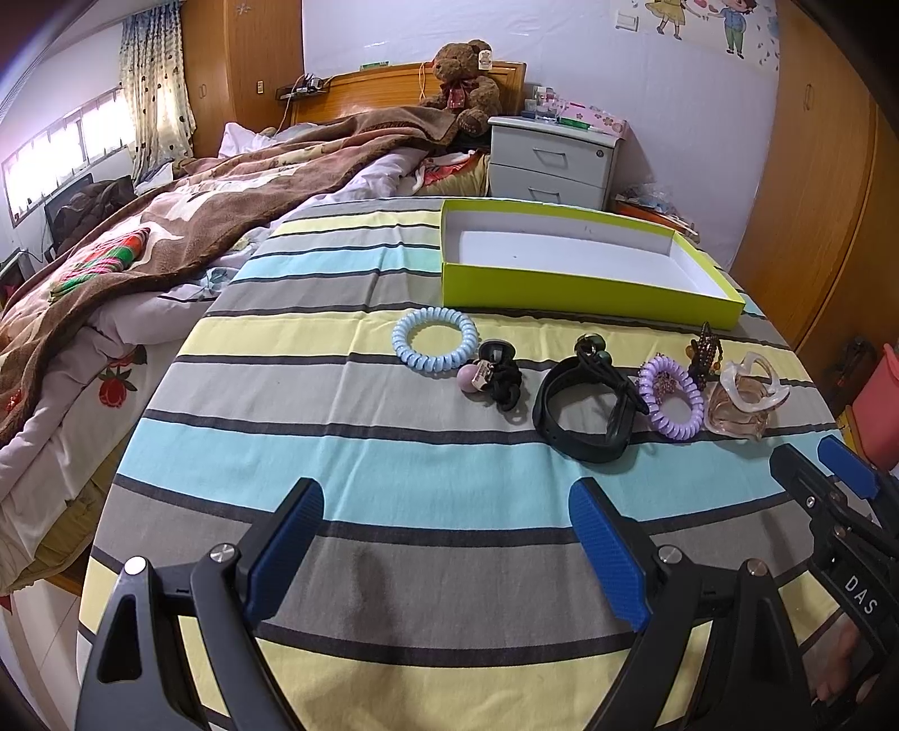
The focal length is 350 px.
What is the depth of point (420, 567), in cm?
12.5
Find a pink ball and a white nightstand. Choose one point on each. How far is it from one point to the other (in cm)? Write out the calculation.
Pink ball: at (495, 377), depth ~ 18.1 cm
White nightstand: at (554, 158), depth ~ 85.2 cm
Gap in the image plane ~ 76.0 cm
Depth gap = 85.2 - 18.1 = 67.1 cm
Total distance = sqrt(gap in the image plane**2 + depth gap**2) = sqrt(76.0**2 + 67.1**2) = 101.4 cm
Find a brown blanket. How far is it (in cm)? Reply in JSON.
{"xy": [186, 225], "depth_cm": 57.4}
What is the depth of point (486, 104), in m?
0.904
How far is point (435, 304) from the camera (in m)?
0.242
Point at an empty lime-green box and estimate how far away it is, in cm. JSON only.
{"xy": [562, 287], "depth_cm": 22.3}
